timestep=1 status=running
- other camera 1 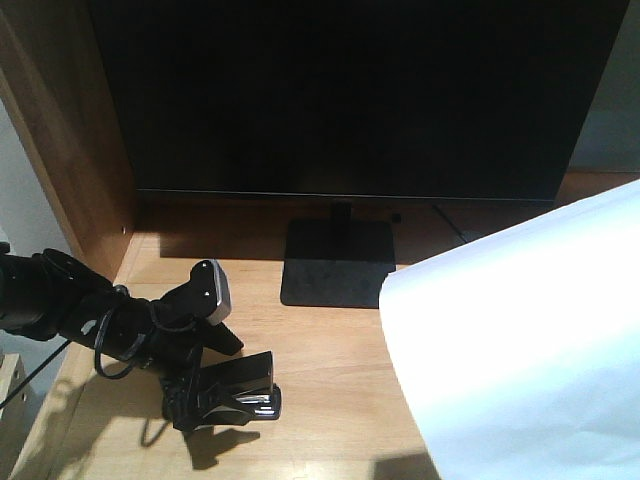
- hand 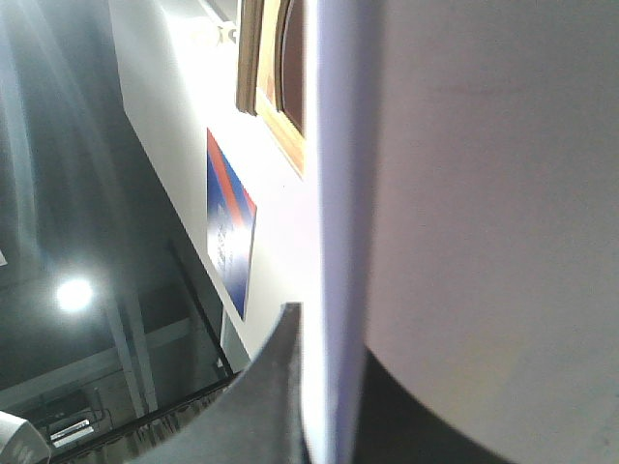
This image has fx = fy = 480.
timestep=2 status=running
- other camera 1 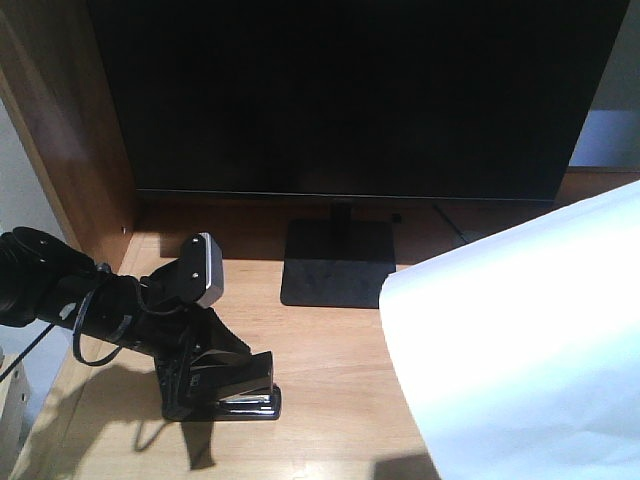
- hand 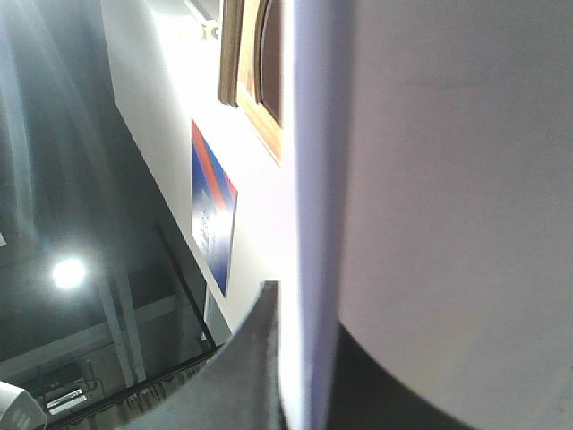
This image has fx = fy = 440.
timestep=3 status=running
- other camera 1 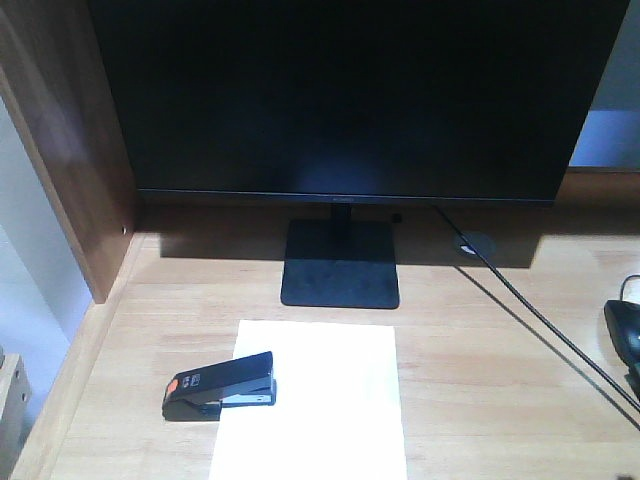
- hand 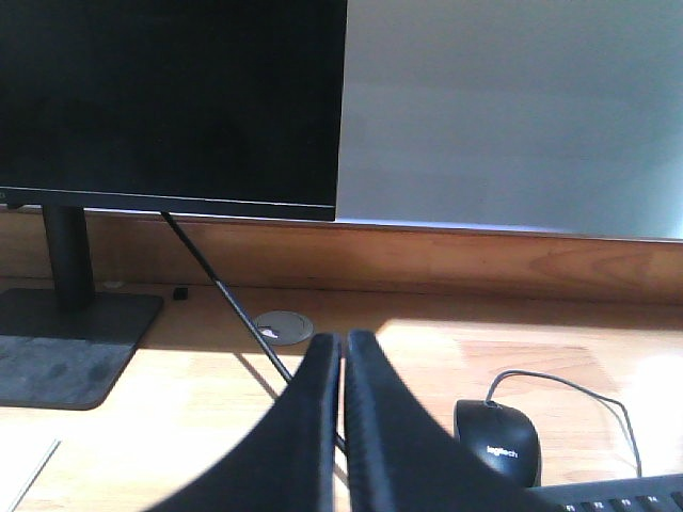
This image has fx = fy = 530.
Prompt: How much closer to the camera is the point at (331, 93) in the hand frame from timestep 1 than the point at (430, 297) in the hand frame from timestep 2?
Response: 329 mm

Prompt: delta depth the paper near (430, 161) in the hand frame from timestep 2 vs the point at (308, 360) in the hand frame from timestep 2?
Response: 277 mm

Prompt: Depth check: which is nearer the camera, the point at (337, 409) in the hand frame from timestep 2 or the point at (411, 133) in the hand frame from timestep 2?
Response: The point at (337, 409) in the hand frame from timestep 2

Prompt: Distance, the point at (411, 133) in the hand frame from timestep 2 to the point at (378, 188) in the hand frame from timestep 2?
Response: 55 mm

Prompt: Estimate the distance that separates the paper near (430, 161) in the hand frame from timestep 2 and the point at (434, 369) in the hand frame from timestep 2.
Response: 197 mm

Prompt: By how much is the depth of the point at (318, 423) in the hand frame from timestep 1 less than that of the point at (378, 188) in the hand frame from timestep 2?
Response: 304 mm

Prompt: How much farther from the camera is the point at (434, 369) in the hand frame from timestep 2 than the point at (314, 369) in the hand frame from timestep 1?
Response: 317 mm

